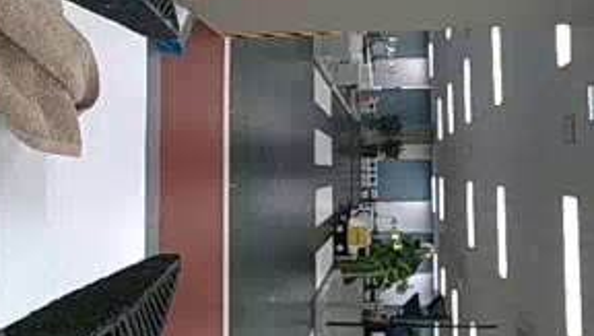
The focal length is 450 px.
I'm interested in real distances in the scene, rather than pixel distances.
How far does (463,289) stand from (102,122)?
982.4cm

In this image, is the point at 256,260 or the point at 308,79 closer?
the point at 256,260

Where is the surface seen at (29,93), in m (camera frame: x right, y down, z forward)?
(-0.176, -0.050, 0.320)

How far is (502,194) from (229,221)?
167.25 inches

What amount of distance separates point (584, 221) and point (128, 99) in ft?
12.781

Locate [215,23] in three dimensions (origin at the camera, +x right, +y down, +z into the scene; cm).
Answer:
(-47.9, -86.6, 271.6)

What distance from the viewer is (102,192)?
0.486 m

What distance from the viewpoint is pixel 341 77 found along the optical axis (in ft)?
27.421

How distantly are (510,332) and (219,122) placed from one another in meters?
4.933

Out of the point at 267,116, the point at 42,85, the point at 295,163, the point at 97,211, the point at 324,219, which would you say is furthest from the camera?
the point at 324,219

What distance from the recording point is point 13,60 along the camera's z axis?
1.020 ft

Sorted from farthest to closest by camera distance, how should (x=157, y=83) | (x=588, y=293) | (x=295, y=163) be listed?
(x=295, y=163)
(x=588, y=293)
(x=157, y=83)

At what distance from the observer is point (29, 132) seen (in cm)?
31.1

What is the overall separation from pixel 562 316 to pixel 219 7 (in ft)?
13.046

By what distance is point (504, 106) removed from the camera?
19.061 ft

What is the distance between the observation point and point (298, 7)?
240.5 cm

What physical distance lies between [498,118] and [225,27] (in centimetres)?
476.2

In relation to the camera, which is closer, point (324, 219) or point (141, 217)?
point (141, 217)

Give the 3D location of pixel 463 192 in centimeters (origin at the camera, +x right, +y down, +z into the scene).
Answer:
(347.4, 52.3, 904.6)

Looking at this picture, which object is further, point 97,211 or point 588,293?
point 588,293

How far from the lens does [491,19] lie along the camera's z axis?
8.259 ft

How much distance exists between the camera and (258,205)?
3.983m

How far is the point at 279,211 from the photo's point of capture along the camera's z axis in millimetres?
4689
